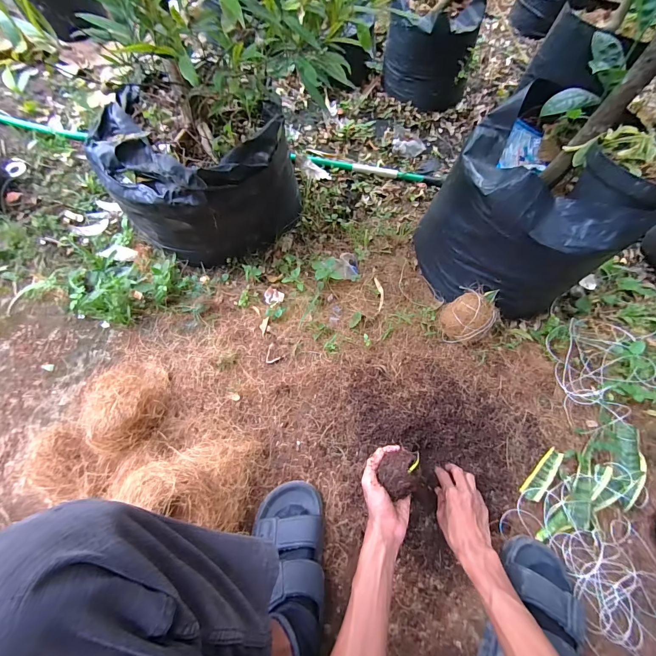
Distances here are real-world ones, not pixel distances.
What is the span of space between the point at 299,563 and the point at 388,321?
0.46m

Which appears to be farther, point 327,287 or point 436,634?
point 327,287

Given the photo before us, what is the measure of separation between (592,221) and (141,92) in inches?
35.18

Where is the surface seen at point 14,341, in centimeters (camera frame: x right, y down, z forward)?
(-63.2, 2.7, 67.9)

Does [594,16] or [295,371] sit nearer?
[295,371]

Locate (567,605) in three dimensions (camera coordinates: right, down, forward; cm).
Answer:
(33.8, 39.3, 47.7)

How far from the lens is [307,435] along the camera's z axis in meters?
0.61

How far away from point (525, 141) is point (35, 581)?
2.958 feet

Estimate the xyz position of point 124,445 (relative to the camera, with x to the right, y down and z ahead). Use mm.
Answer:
(-314, 181, 519)

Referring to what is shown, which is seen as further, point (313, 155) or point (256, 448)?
point (313, 155)

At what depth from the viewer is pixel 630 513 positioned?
1.911 ft

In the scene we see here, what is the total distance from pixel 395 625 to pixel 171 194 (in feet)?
2.54

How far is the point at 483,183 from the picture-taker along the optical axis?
56.3 cm

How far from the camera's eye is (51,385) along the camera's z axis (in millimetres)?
640

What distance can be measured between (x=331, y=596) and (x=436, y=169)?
1057 mm

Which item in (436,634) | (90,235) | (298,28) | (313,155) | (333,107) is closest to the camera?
(298,28)

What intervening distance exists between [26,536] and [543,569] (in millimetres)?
651

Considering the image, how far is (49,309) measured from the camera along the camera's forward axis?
71.2cm

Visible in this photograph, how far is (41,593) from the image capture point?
17.8 cm

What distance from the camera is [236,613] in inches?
12.56

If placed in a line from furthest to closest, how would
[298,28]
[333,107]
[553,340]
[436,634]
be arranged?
[333,107] > [553,340] > [436,634] > [298,28]

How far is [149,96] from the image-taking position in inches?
27.91

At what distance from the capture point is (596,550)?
0.55m
